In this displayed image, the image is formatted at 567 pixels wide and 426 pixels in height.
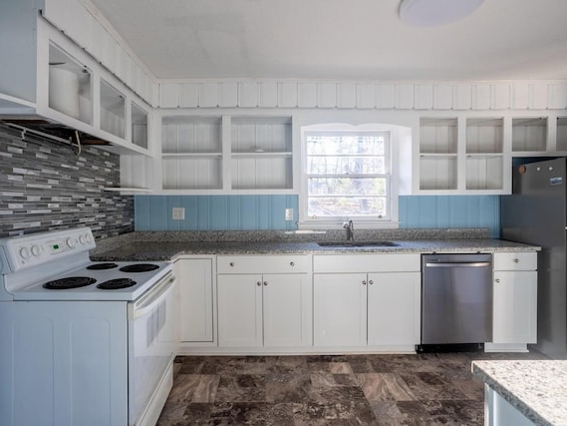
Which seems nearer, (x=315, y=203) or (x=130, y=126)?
(x=130, y=126)

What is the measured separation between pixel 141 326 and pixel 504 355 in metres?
2.97

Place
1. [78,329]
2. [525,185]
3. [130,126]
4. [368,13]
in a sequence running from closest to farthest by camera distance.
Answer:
[78,329]
[368,13]
[130,126]
[525,185]

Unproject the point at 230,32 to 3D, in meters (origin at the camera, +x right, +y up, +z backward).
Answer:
(-0.36, 1.23, -2.10)

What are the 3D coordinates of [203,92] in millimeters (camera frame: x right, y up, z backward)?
(-742, 1119, -2857)

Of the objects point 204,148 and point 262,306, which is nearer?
point 262,306

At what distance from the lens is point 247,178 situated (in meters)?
3.16

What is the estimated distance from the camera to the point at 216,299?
2.59m

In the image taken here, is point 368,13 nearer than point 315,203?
Yes

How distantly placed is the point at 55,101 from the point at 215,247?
1565 mm

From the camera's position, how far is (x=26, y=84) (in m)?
1.38

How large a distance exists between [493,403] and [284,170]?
2622 millimetres

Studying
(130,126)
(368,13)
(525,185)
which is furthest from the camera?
(525,185)

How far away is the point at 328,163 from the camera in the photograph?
3.24 meters

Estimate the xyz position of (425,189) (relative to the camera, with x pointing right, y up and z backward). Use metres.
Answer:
(1.46, 0.25, -3.26)

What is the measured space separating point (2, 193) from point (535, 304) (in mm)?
3879

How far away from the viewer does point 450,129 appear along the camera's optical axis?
3.28m

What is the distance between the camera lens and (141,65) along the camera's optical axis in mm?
2498

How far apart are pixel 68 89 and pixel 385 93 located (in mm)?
2547

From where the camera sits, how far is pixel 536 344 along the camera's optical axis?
2.77 metres

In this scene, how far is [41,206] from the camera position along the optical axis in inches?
71.2

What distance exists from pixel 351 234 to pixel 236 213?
3.77ft

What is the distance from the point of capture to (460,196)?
3248 millimetres
